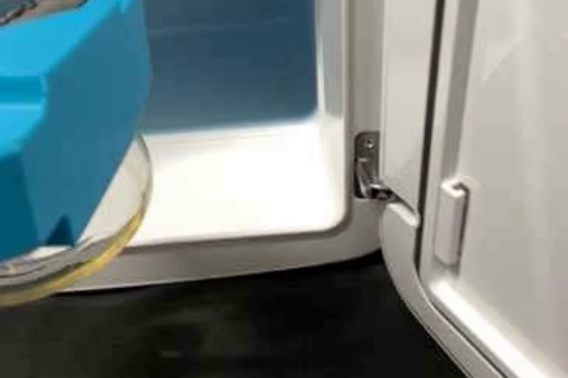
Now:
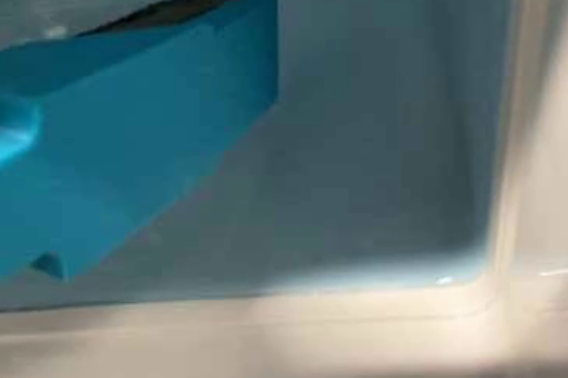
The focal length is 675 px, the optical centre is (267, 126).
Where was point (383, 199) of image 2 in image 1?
[275, 94]
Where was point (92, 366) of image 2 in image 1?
[147, 148]
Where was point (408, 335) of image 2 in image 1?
[284, 131]
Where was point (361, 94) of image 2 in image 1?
[267, 61]
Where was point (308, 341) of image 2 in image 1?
[243, 135]
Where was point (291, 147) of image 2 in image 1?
[234, 79]
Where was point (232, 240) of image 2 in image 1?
[208, 109]
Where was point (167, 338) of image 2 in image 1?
[181, 139]
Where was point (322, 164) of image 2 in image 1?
[249, 84]
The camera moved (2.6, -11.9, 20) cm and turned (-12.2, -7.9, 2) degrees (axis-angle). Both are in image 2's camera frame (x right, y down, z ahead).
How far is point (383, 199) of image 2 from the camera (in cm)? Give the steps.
Same point in image 1: (275, 94)
Lens distortion: small
With the camera's turn undone = (275, 94) rotated by (12.2, 7.9, -2) degrees = (367, -57)
Parallax in y = -57 - 199 = -256 px
Pixels from centre = -57 - 126 = -183 px
Depth = (focal length · move down - pixels from centre · move ahead) / parallax = (675 · (-11.9) - (-183) · 20) / (-256) = (-8032.5 - (-3660)) / (-256) = -4372.5 / (-256) = 17.1 cm
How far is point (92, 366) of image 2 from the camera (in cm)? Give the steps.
Same point in image 1: (147, 148)
Lens distortion: small
With the camera's turn undone = (147, 148) rotated by (12.2, 7.9, -2) degrees = (239, 6)
Parallax in y = 6 - 366 = -360 px
Pixels from centre = 6 - 126 = -120 px
Depth = (focal length · move down - pixels from centre · move ahead) / parallax = (675 · (-11.9) - (-120) · 20) / (-360) = (-8032.5 - (-2400)) / (-360) = -5632.5 / (-360) = 15.6 cm
